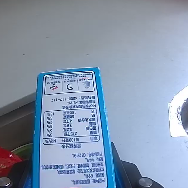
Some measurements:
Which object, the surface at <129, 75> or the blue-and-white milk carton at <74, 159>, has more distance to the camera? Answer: surface at <129, 75>
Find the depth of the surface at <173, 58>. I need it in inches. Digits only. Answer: 11.4
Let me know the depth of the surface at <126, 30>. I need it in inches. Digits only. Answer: 13.3
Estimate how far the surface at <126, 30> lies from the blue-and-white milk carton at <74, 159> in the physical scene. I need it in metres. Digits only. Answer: 0.305
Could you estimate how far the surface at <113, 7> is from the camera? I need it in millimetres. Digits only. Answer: 392
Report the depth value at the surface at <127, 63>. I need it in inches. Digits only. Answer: 11.2
